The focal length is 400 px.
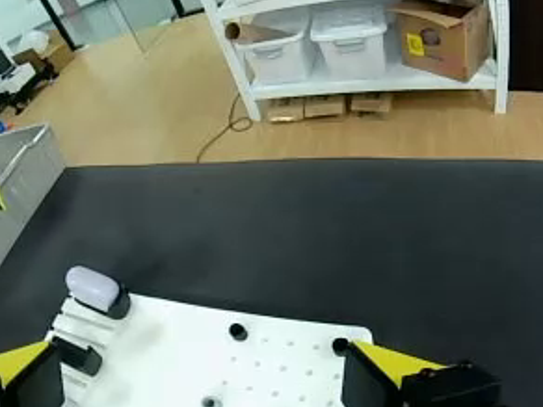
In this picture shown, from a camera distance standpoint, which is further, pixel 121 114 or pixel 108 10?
pixel 108 10

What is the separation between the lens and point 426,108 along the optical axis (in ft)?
5.202

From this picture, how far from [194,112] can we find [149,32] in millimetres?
1867

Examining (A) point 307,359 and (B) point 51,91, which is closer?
(A) point 307,359

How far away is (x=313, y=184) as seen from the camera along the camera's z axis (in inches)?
15.33

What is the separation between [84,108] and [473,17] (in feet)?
8.397

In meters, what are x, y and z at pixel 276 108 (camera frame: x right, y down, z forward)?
(0.028, -0.446, 1.822)

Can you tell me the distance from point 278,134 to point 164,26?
234.9 cm

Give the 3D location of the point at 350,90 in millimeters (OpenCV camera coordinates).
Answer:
(343, -477, 1603)

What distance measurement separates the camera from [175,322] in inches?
12.34

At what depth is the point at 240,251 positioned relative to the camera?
1.169 ft

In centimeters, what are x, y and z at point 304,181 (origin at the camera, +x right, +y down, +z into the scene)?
(3.3, -2.2, 39.6)

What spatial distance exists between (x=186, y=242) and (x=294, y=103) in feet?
4.969

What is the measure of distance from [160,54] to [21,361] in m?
3.147

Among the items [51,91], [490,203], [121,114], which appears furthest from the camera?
[51,91]

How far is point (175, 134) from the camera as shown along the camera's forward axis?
198.5cm

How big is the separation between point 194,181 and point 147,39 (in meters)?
3.321

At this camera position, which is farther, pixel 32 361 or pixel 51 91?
pixel 51 91

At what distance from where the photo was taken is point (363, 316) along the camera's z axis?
0.923 ft

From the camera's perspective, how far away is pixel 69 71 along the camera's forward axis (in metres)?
3.427

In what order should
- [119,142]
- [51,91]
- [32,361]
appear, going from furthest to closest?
[51,91] > [119,142] > [32,361]

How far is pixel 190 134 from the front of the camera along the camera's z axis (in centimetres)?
194.5

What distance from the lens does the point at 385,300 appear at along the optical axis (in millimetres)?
285
